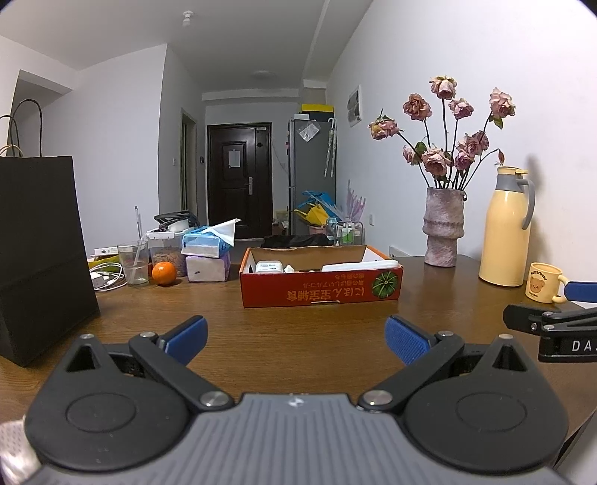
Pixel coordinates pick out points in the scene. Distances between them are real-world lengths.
<question>For the log: distance between point (x=222, y=317) and point (x=388, y=132)?</question>
<answer>56.9 cm.</answer>
<question>Please tell me whether point (x=334, y=382) or point (x=126, y=147) is farther from the camera.</question>
<answer>Point (x=126, y=147).</answer>
<question>Where along the depth axis is point (x=222, y=317), counting from the camera?</question>
<answer>49.1 cm.</answer>
<question>Straight-line distance, point (x=126, y=147) to point (x=466, y=360)?</question>
<answer>325.8 cm.</answer>
<question>Which one is more distant from the lens: point (x=388, y=132) or point (x=433, y=247)?</question>
<answer>Point (x=433, y=247).</answer>
